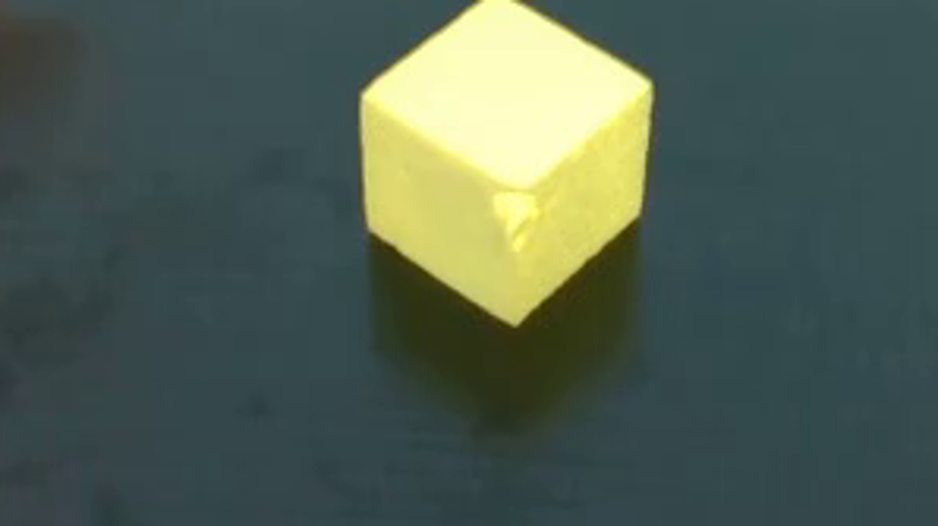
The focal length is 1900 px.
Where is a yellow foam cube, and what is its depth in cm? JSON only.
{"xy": [508, 155], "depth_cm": 31.9}
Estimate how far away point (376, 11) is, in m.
0.40
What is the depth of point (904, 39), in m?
0.41
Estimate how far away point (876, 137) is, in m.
0.38
